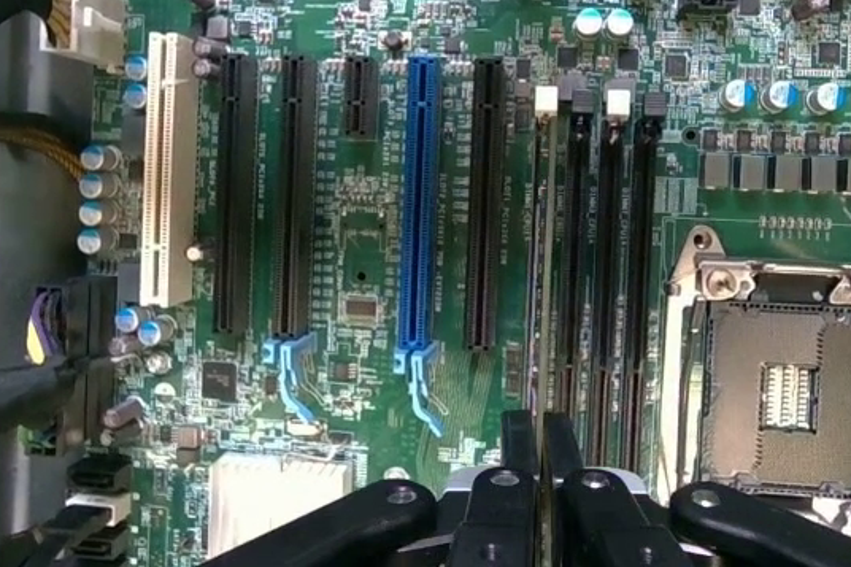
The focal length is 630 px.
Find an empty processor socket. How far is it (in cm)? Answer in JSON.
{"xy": [791, 378], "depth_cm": 19.1}
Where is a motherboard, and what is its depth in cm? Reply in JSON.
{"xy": [362, 237], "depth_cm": 20.4}
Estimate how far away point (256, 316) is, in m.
0.206
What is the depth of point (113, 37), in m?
0.202
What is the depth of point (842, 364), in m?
0.190
